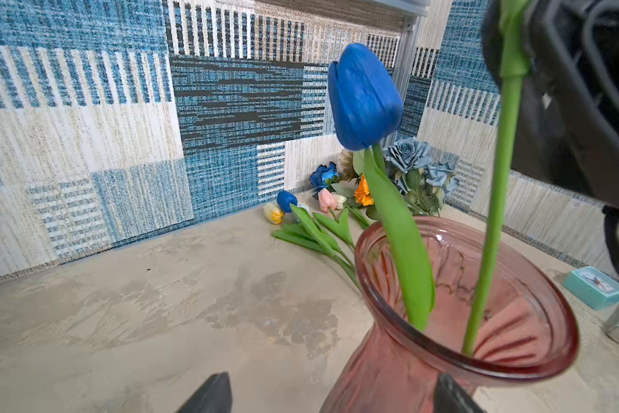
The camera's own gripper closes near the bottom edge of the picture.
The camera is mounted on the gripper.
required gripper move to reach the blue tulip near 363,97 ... 16 mm right, 80 mm up, 68 mm forward.
